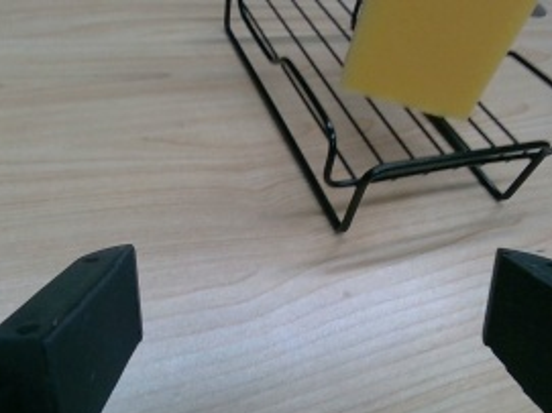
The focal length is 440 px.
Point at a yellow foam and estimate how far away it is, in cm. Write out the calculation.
Pixel: (428, 47)
Opposite edges: (347, 59), (502, 59)
Apparent size = 502 - 347 = 155 px
True size ~ 7.1 cm
Depth = focal length * true size / apparent size = 440 * 7.1 / 155 = 20.2 cm
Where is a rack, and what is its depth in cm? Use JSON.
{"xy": [377, 141], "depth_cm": 26.9}
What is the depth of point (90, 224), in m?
0.199
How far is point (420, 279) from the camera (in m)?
0.210
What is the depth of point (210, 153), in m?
0.239
